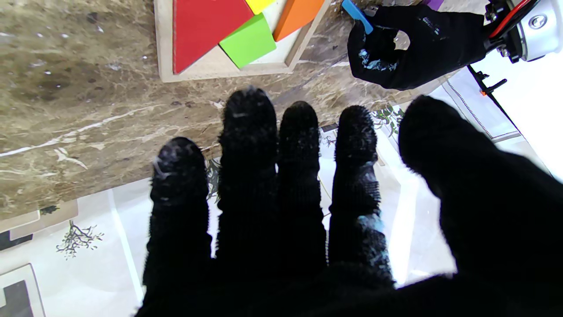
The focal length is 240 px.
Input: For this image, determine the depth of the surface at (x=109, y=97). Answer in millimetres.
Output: 244mm.
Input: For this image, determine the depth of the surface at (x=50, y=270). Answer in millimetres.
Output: 357mm.
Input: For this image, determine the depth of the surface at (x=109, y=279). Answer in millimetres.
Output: 372mm.
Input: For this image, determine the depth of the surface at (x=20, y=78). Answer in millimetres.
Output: 188mm.
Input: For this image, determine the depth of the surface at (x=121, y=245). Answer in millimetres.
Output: 397mm.
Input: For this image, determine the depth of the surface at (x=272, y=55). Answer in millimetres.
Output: 284mm.
